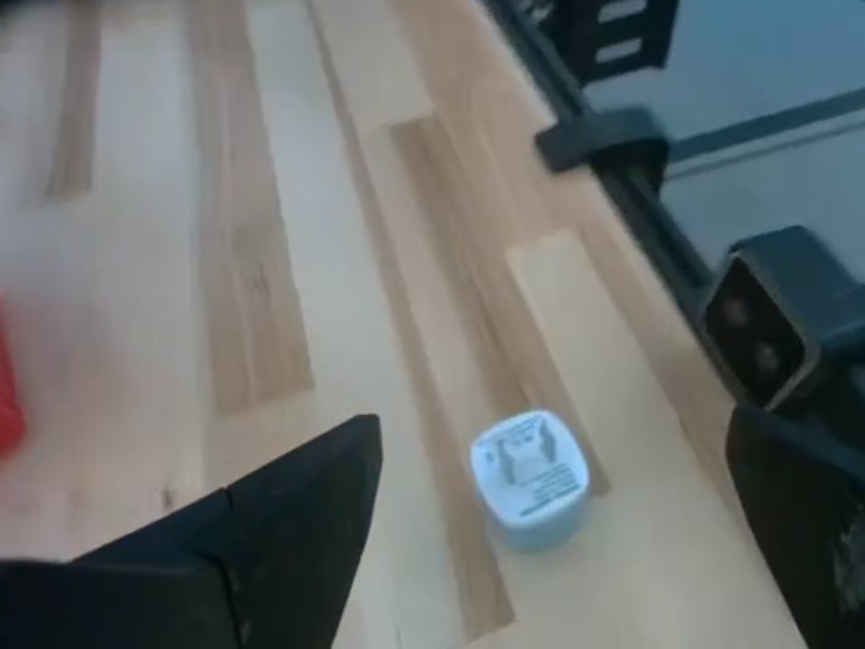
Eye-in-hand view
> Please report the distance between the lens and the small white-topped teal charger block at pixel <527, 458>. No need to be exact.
around 16 centimeters
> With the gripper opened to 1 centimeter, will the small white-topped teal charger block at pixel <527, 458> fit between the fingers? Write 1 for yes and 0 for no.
0
